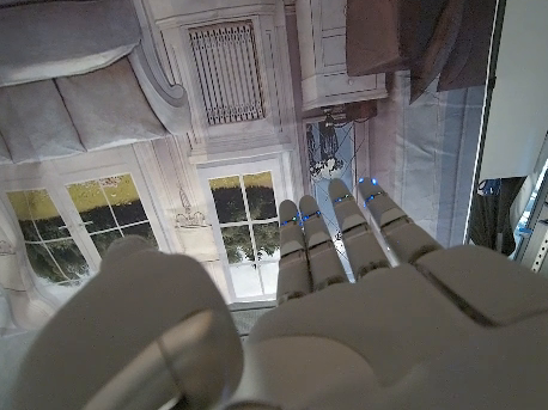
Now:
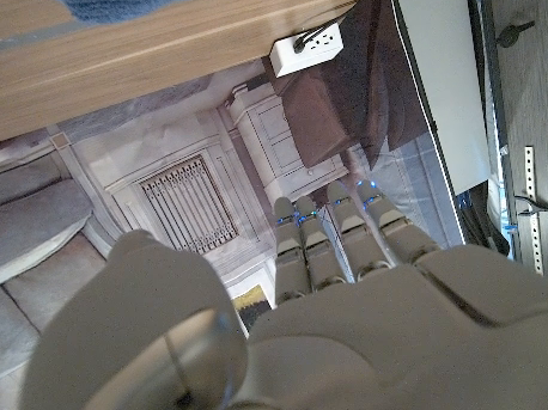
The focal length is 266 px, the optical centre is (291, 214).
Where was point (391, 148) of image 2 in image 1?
[439, 89]
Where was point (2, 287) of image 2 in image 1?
[54, 81]
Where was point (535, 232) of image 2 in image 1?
[546, 243]
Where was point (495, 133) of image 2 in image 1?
out of view
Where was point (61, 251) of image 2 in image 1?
[107, 69]
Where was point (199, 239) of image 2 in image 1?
[229, 107]
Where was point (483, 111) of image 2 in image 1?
out of view
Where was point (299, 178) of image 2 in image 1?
[338, 84]
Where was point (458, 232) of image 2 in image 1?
[468, 201]
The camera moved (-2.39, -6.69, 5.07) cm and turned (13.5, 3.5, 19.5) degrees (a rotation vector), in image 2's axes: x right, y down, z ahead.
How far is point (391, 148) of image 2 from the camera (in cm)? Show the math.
In image 1: (439, 89)
Lens distortion: small, but non-square pixels can throw off triangulation
Estimated depth ≈ 69.0 cm
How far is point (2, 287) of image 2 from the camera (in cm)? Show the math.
In image 1: (54, 81)
Lens distortion: small, but non-square pixels can throw off triangulation
Estimated depth ≈ 51.5 cm
